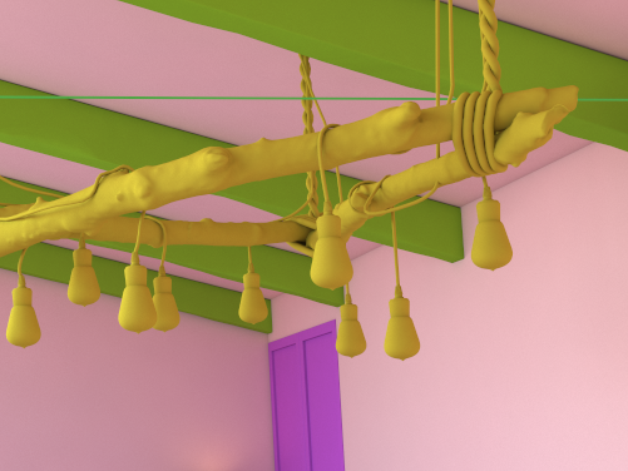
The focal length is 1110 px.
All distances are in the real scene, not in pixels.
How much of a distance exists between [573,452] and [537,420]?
33 cm

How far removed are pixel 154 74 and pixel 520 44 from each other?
175 centimetres

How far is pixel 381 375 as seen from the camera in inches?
282

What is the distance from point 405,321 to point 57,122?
9.57 ft

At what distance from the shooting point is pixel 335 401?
26.2 feet

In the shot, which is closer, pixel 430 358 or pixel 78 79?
pixel 78 79

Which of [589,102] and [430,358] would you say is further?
[430,358]

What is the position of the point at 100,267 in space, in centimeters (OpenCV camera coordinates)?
(-174, 26, 902)

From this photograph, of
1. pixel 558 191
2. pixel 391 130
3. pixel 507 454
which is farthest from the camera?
pixel 507 454

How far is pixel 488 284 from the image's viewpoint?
5837mm

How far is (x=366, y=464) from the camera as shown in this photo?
7375 mm

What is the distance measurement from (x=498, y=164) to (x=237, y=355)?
6.83 m

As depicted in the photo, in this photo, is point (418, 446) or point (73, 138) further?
point (418, 446)

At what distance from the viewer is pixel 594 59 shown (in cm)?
415

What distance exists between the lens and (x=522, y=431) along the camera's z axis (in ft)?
18.0

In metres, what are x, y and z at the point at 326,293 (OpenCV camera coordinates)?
(0.08, 0.41, 7.76)

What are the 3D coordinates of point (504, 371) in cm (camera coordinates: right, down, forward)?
(95, 68, 566)

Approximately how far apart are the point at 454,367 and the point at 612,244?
158cm

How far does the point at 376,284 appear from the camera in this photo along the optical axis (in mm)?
7244

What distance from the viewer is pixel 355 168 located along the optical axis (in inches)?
230

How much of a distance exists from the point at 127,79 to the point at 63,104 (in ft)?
1.74

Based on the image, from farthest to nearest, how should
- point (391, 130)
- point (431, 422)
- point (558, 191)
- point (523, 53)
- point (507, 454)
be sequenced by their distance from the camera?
point (431, 422) → point (507, 454) → point (558, 191) → point (523, 53) → point (391, 130)

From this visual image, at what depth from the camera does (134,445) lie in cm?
896
